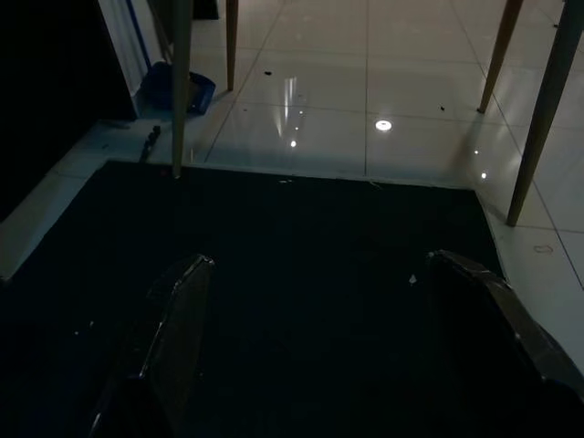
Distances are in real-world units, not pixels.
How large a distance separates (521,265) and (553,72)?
513 millimetres

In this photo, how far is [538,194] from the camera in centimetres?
126.2

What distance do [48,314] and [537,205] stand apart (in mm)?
1473

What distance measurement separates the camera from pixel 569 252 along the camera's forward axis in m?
1.10

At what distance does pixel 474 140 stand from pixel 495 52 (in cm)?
31.4

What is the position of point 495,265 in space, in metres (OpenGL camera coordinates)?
(0.558, -0.137, -1.053)

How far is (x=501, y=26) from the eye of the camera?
4.250 ft

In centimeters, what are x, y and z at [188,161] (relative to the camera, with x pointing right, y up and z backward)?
(-39.4, 20.5, -137.5)

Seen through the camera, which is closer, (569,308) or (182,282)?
(182,282)

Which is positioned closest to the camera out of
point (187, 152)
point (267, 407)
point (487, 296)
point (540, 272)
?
point (487, 296)

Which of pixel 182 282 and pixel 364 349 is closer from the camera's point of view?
pixel 182 282

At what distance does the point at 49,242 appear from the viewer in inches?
43.66

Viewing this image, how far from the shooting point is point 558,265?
1.07 metres

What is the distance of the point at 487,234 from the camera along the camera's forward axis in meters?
1.13

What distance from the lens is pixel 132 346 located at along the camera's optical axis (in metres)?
0.07

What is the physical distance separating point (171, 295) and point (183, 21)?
1.07m

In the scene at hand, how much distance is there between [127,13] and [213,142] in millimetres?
576

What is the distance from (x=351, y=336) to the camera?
91.4 cm

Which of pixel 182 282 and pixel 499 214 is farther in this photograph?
pixel 499 214

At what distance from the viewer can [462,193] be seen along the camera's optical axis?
125.1cm

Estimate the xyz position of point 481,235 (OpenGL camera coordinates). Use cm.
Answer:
(55.3, -5.6, -112.5)

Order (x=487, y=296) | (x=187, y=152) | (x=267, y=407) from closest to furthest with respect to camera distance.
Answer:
(x=487, y=296), (x=267, y=407), (x=187, y=152)
